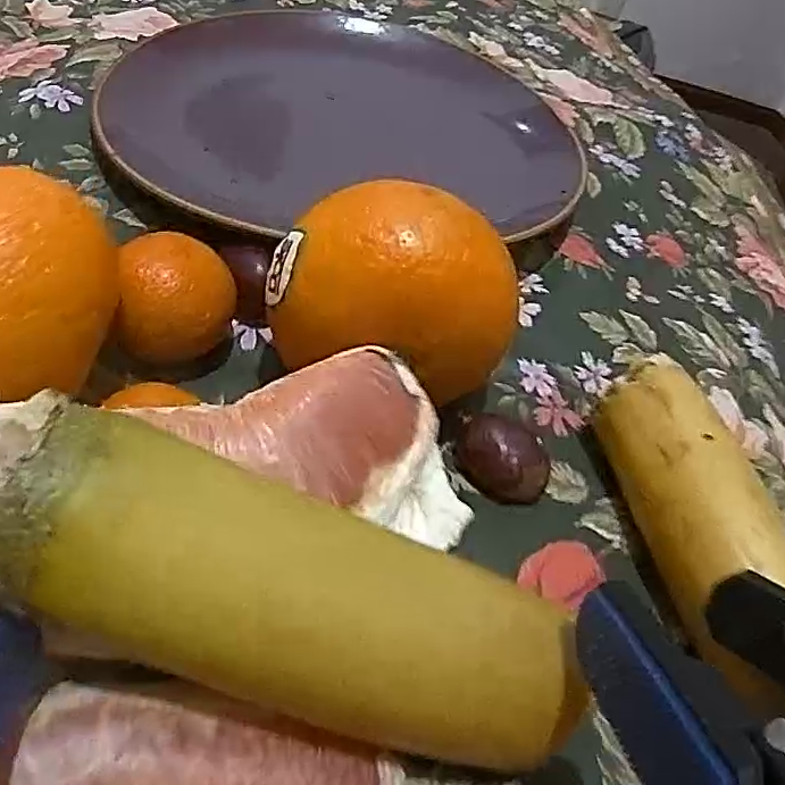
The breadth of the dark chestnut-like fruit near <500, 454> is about 1.0 inches.
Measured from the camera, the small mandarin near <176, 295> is 6.9 inches away.
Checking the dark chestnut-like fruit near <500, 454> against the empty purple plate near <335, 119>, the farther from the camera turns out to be the empty purple plate.
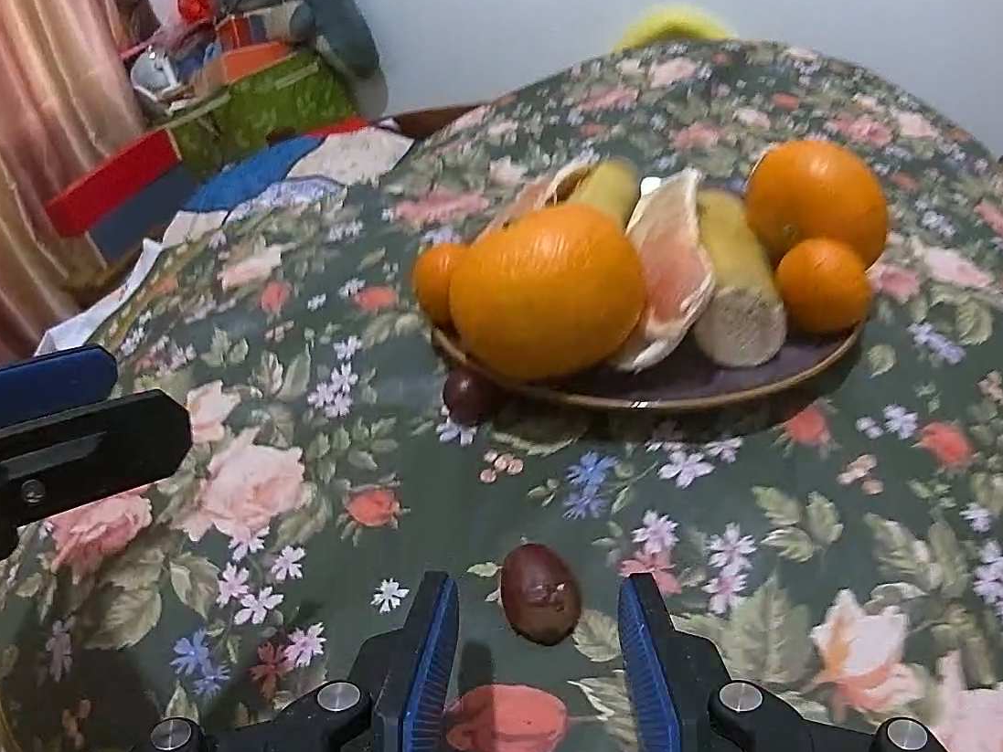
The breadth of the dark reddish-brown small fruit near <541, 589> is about 0.8 inches.
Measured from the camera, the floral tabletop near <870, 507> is 6.1 inches away.
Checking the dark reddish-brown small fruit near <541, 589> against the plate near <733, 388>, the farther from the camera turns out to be the plate.
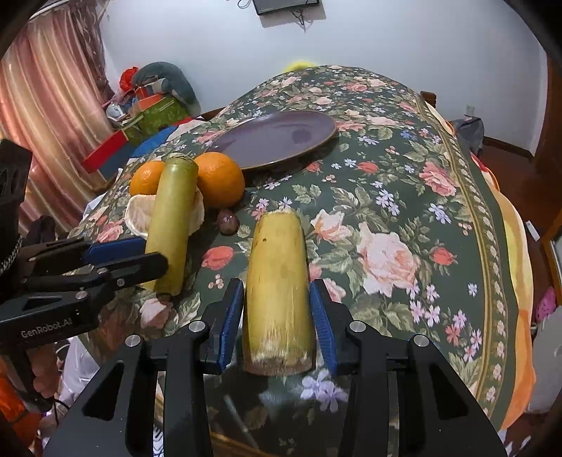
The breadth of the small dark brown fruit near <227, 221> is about 0.8 inches.
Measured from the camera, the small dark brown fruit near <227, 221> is 7.5 inches away.
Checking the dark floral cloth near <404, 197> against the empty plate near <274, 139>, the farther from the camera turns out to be the empty plate.
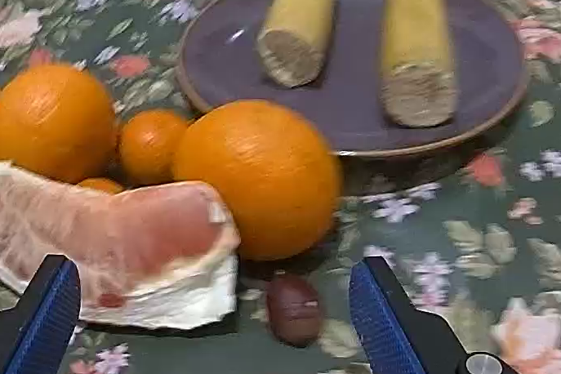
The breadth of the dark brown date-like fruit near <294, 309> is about 0.8 inches.
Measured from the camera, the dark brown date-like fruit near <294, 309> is 6.6 inches away.
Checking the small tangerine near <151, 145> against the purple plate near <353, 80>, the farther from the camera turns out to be the purple plate.
